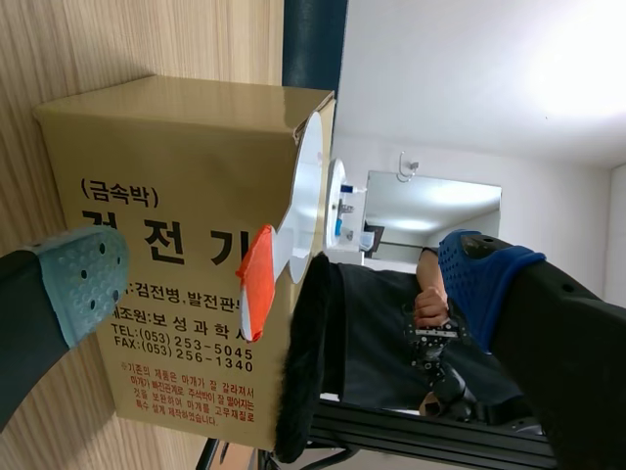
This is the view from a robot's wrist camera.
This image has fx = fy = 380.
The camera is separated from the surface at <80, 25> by 0.158 m.
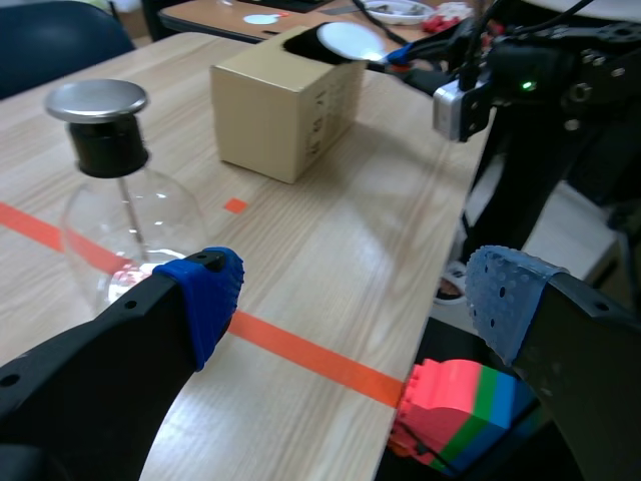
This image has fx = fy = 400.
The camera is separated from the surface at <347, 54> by 0.403 m.
